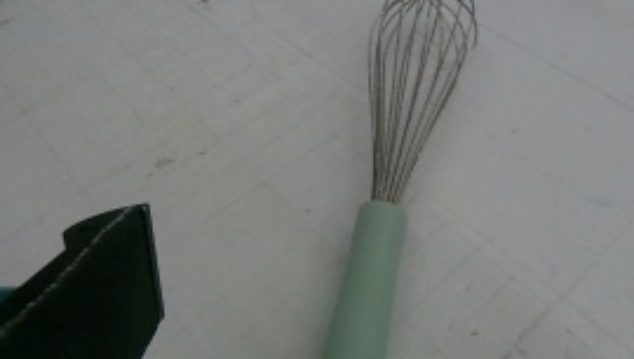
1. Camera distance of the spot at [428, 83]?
29.5 centimetres
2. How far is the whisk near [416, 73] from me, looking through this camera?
30.1 centimetres
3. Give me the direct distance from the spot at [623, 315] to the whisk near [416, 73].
16.9 centimetres
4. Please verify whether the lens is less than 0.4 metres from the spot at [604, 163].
yes
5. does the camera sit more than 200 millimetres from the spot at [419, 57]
yes
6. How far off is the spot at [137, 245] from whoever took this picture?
8.3 centimetres
